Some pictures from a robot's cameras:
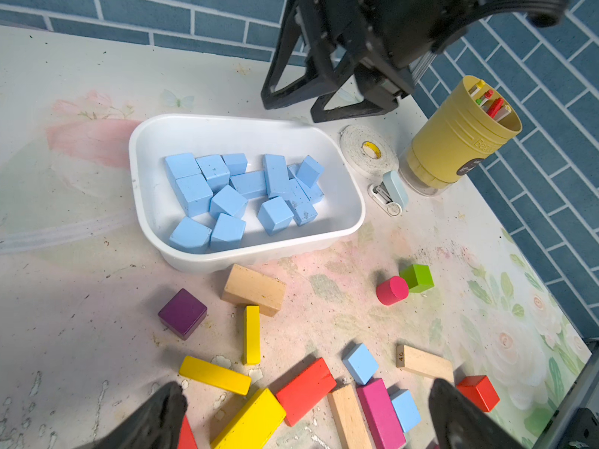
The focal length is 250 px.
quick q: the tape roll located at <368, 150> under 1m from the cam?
yep

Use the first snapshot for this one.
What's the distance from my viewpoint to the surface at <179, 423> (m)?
0.086m

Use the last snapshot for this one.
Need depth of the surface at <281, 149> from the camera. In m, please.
0.352m

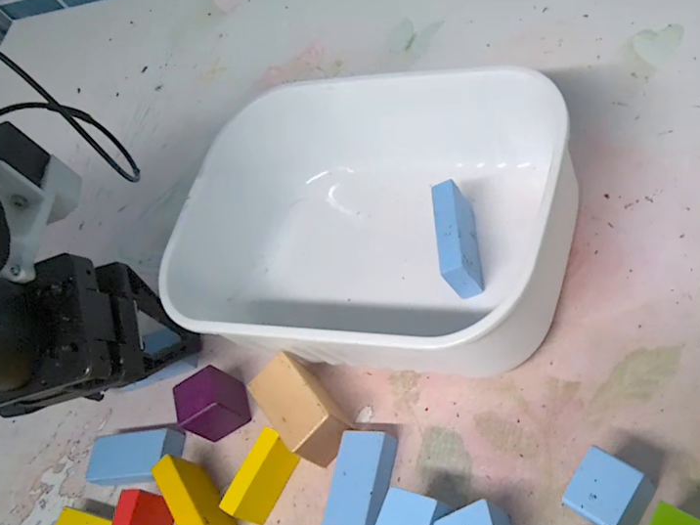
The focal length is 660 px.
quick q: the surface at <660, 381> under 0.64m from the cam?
yep

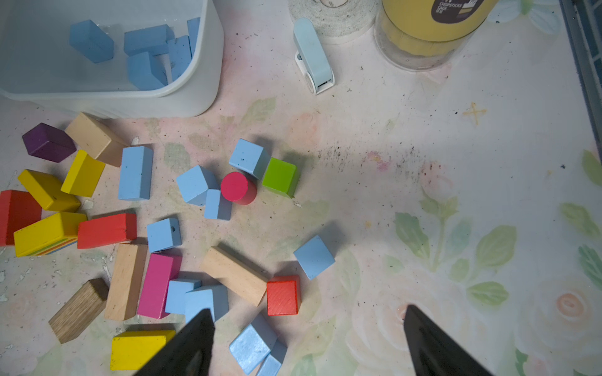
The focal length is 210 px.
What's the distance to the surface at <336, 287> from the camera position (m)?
0.228m

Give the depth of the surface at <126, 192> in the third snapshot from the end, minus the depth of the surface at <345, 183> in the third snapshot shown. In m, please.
0.039m

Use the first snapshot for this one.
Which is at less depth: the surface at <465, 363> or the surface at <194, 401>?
the surface at <194, 401>

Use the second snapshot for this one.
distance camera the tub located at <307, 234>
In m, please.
0.516m

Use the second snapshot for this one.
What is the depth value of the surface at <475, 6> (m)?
0.549m

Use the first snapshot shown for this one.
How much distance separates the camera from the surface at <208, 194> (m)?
0.283m

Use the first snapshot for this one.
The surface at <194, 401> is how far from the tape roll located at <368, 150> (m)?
0.441m

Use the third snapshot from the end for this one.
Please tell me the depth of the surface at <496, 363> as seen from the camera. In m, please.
0.357m

